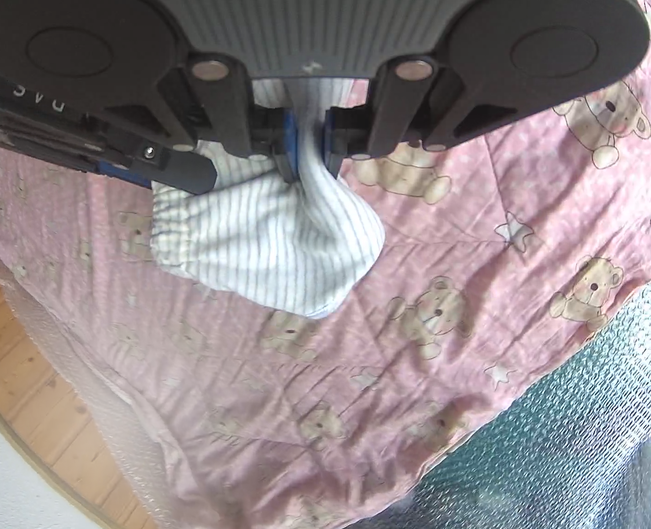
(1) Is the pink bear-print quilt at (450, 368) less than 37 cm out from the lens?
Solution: yes
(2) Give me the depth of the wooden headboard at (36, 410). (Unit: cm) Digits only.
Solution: 33.7
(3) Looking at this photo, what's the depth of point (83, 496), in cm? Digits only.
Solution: 29.8
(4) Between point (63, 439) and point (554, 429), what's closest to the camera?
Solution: point (554, 429)
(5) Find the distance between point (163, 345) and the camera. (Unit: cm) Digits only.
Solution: 37.2
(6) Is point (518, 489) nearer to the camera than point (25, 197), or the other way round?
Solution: point (518, 489)
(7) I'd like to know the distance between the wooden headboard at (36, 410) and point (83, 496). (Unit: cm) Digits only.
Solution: 14.6
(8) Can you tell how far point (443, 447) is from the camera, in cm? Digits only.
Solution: 27.9
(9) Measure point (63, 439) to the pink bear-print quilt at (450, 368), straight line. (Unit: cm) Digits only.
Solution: 51.0
